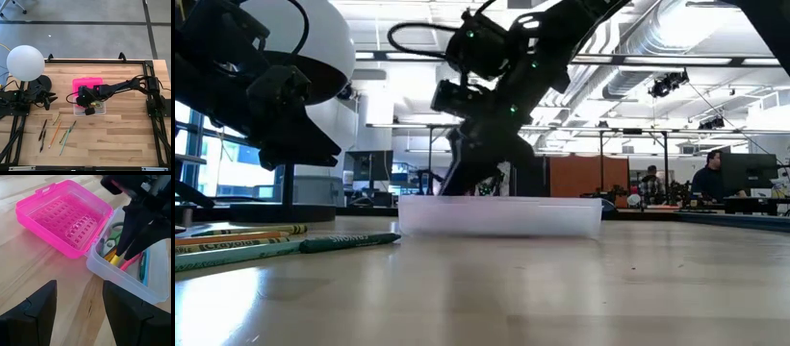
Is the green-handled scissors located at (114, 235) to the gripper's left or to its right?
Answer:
right
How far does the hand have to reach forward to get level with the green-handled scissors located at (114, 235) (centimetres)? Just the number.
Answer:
23.0
